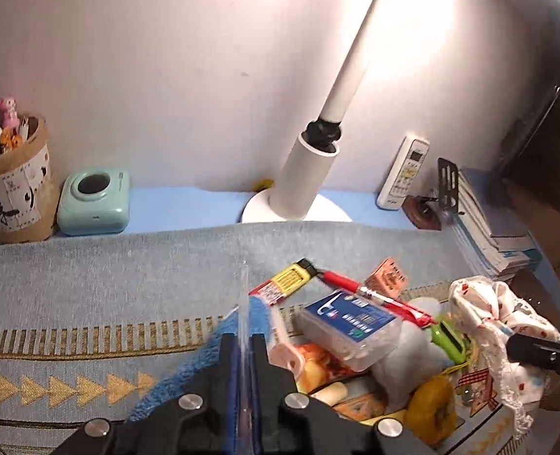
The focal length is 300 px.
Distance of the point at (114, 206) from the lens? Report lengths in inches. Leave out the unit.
10.7
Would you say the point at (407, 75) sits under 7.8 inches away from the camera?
no
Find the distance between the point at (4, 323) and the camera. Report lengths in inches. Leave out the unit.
6.9
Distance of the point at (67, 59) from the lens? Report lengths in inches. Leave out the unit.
7.8
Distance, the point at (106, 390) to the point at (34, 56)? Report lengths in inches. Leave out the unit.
12.3
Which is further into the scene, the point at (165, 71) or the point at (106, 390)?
point at (165, 71)
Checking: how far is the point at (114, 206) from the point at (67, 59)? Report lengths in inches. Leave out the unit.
6.4
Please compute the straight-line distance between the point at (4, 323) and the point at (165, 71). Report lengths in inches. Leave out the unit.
11.3
